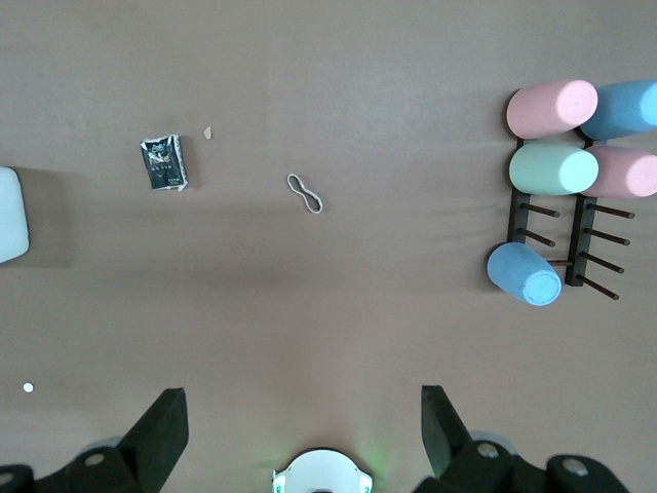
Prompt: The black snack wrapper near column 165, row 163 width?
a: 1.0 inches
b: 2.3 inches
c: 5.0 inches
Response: b

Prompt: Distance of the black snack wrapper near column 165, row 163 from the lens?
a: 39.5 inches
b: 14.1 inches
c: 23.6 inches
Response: c

